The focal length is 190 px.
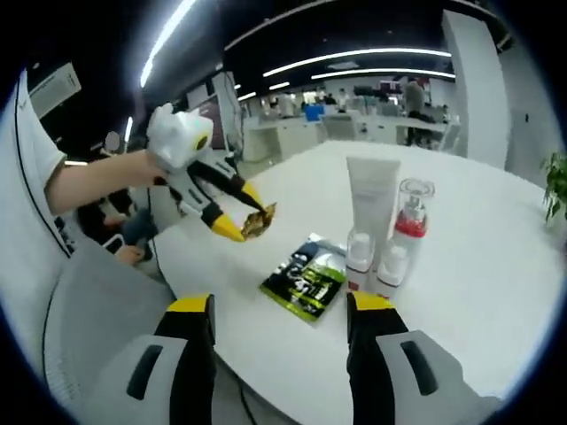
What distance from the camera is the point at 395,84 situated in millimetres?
3165

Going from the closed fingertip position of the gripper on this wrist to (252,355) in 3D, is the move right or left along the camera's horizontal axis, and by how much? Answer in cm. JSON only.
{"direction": "left", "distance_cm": 4.9}

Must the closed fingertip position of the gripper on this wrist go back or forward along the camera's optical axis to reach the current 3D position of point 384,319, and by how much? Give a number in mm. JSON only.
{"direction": "back", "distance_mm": 53}

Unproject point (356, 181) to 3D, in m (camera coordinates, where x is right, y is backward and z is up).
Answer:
(0.086, -0.198, 0.036)

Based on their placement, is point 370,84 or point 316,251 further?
point 370,84

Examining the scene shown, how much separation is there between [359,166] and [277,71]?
213.33 inches

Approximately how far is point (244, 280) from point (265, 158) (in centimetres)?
340.1

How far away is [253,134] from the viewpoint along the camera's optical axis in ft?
10.680

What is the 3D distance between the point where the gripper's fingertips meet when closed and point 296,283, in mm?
172

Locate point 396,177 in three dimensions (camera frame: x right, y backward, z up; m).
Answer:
(0.122, -0.169, 0.038)

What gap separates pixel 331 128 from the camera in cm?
193.1

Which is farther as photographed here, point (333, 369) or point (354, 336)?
point (333, 369)

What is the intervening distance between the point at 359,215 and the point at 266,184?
514mm

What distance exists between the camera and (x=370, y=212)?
0.202 metres

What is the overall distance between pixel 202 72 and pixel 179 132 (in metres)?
0.495

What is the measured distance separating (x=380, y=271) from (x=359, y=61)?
540.5 centimetres

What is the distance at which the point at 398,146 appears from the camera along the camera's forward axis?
2.779ft

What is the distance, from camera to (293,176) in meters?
0.707

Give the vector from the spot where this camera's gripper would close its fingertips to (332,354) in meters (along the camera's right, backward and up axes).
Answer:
(0.053, -0.050, -0.119)

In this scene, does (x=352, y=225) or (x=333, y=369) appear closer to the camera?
(x=333, y=369)

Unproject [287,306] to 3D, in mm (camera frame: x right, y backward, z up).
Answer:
(10, -255, -139)

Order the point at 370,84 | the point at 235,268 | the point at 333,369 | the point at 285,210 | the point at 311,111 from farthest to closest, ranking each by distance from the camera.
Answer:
the point at 370,84, the point at 311,111, the point at 285,210, the point at 235,268, the point at 333,369

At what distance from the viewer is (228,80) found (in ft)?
12.347

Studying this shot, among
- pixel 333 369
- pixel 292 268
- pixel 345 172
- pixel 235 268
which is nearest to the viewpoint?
pixel 333 369

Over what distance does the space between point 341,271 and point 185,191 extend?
263mm

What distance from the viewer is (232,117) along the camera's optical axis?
0.628m

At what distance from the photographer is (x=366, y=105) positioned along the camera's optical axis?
3807 millimetres
